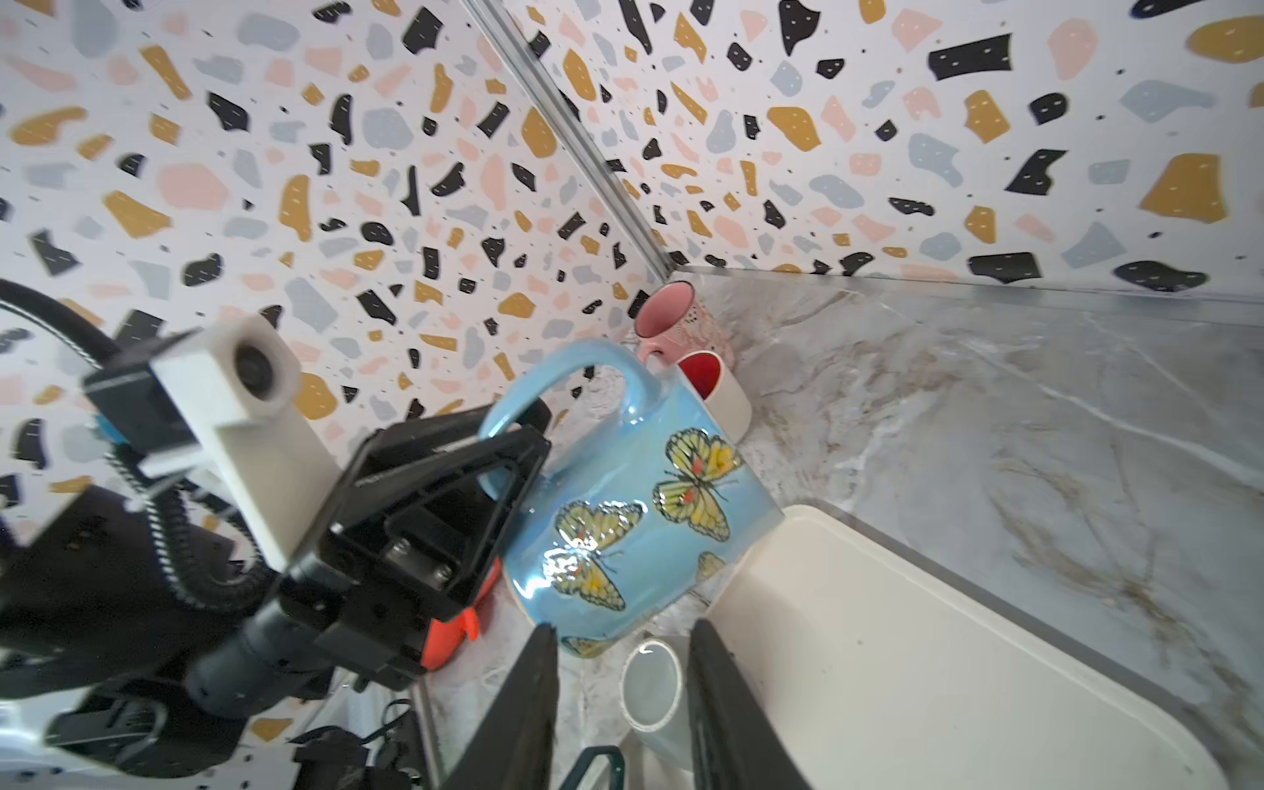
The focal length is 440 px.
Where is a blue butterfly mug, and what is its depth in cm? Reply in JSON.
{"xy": [647, 508], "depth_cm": 17.2}
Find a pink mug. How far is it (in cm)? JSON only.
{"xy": [678, 327], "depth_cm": 50.7}
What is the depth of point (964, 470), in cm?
35.7
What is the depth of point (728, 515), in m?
0.173
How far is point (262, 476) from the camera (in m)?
0.166
